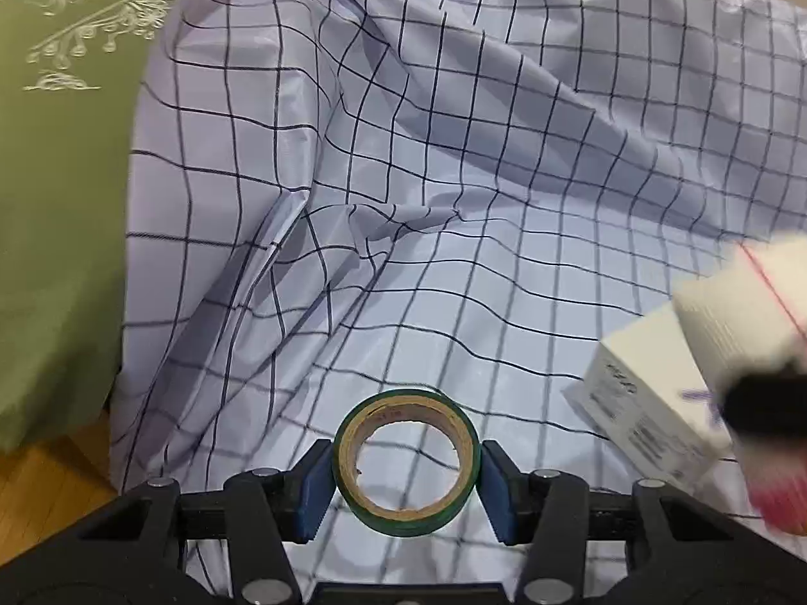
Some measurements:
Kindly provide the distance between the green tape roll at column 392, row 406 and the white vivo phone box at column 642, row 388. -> About 5.7 inches.
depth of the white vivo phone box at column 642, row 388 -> 8.8 inches, roughly.
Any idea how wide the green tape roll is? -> Roughly 1.7 inches.
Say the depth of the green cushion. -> The depth is 5.9 inches.
